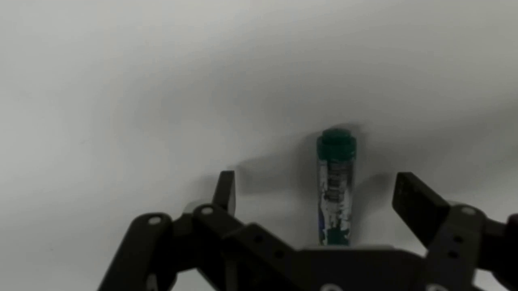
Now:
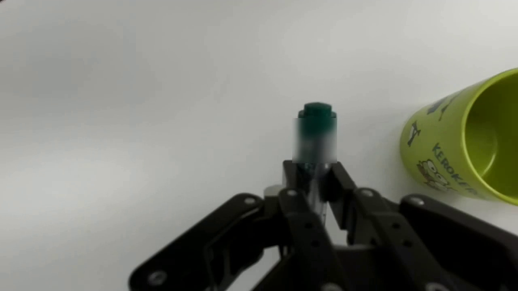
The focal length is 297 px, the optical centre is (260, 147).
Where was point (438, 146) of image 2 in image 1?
out of view
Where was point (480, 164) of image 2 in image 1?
out of view
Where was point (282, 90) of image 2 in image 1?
[395, 21]
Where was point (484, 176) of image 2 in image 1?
out of view
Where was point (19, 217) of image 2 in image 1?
out of view
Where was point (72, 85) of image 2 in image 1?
out of view
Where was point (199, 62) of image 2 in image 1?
out of view
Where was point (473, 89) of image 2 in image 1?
out of view
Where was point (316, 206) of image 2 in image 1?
on the gripper
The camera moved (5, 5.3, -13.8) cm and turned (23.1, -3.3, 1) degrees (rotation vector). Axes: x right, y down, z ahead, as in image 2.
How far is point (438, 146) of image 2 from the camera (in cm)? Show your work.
In image 1: out of view, so can't triangulate
Depth by eye ~ 20.6 cm
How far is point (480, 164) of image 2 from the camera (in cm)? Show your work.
In image 1: out of view, so can't triangulate
Depth by eye ~ 25.9 cm
